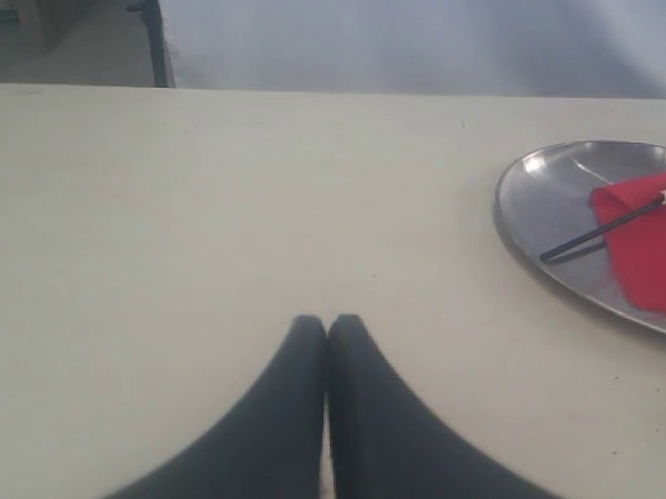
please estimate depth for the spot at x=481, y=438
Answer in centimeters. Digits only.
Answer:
32.8
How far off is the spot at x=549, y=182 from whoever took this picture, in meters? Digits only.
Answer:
0.523
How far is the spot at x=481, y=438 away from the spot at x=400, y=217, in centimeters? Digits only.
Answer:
20.1
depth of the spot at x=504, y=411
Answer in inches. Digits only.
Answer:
13.4
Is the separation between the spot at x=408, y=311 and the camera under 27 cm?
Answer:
Nope.
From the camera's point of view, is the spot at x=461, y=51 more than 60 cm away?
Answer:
Yep.
